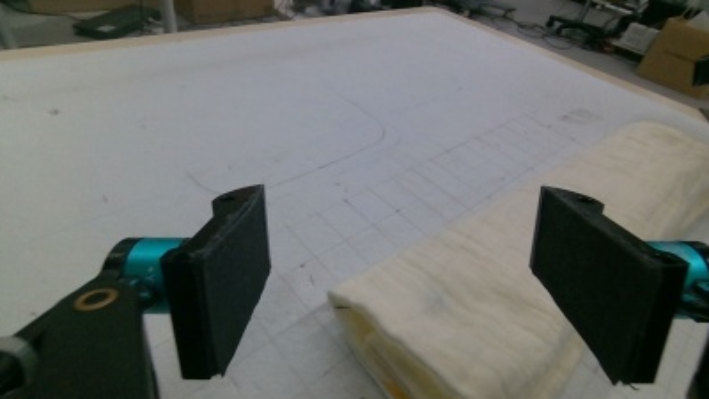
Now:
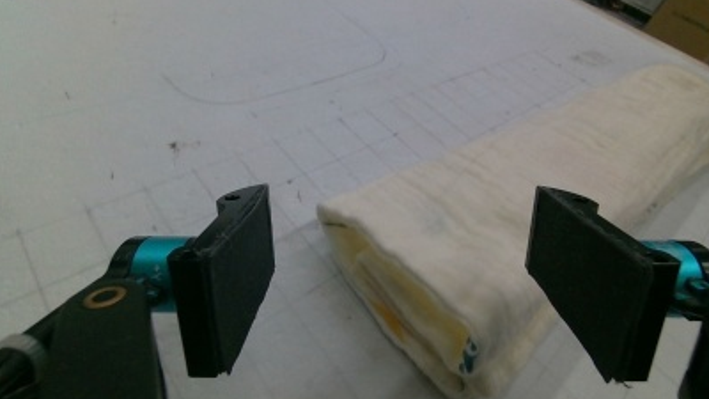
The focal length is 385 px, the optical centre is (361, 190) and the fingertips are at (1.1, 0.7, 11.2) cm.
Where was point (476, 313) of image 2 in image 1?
[474, 393]
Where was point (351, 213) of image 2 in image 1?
[358, 299]
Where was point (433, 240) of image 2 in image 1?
[434, 320]
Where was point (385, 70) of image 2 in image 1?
[385, 147]
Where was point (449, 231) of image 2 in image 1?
[449, 309]
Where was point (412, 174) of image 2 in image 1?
[412, 254]
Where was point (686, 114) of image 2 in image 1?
[671, 169]
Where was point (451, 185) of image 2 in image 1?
[448, 263]
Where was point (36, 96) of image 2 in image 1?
[78, 202]
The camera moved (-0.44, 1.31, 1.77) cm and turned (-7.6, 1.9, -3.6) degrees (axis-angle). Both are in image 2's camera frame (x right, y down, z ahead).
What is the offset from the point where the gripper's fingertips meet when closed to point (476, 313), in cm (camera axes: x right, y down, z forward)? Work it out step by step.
Match in image 1: (474, 393)
Lens distortion: small
With the camera's turn undone = (474, 393) rotated by (7.6, -1.9, 3.6) degrees = (444, 336)
Disparity in x = 444 - 476 = -32 px
Pixels from centre = 444 - 361 = 83 px
Depth = (focal length × move right - pixels from centre × move ahead) / disparity = (385 × (-0.44) - 83 × 1.77) / (-32) = (-169.4 - 146.91) / (-32) = -316.31 / (-32) = 9.9 cm
Right of the camera = (x - centre x) × depth / focal length = (476 - 361) × 9.9 / 385 = 3.0 cm
Down from the camera = (y - centre y) × depth / focal length = (313 - 190) × 9.9 / 385 = 3.2 cm
From the fingertips = (right, down, depth) - fingertips = (3.0, 3.2, 9.9) - (1.1, 0.7, 11.2) = (1.9, 2.5, -1.3) cm
Between the fingers? no
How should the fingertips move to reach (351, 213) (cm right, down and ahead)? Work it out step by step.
Match in image 1: (358, 299)
Lens distortion: small
With the camera's turn undone = (358, 299) rotated by (7.6, -1.9, 3.6) degrees = (340, 245)
Disparity in y = 245 - 213 = 32 px
Pixels from centre = 245 - 190 = 55 px
Depth = (focal length × move down - pixels from centre × move ahead) / disparity = (385 × 1.31 - 55 × 1.77) / 32 = (504.35 - 97.35) / 32 = 407 / 32 = 12.7 cm
Right of the camera = (x - centre x) × depth / focal length = (351 - 361) × 12.7 / 385 = -0.3 cm
Down from the camera = (y - centre y) × depth / focal length = (213 - 190) × 12.7 / 385 = 0.8 cm
From the fingertips = (right, down, depth) - fingertips = (-0.3, 0.8, 12.7) - (1.1, 0.7, 11.2) = (-1.4, 0.1, 1.5) cm
Between the fingers? maybe
